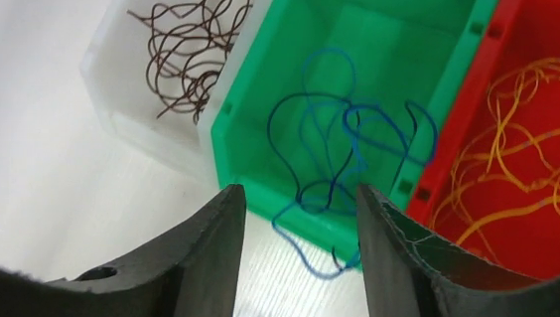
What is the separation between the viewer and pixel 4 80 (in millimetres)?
448

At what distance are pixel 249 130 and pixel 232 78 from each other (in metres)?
0.037

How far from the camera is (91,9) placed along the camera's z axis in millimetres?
421

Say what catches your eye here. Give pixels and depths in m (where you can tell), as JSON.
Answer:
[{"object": "clear plastic bin", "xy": [147, 126]}, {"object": "green plastic bin", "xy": [385, 13], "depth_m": 0.303}]

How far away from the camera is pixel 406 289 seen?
7.6 centimetres

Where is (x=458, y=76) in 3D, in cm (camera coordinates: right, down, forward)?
(9.0, -4.2, 21.1)

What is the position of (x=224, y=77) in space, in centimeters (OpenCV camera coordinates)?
(-3.3, -5.0, 26.1)

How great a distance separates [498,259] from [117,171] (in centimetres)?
30.3

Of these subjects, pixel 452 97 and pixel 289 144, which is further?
pixel 289 144

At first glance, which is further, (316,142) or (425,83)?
(316,142)

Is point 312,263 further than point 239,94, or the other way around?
point 312,263

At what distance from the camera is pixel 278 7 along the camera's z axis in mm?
254

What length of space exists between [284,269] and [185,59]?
0.188 metres

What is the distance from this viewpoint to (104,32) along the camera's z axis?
0.302m

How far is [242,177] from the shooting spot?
284 mm

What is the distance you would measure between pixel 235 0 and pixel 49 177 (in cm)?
23.6

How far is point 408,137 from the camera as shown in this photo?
0.944 feet

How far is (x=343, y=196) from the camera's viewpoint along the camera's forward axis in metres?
0.293
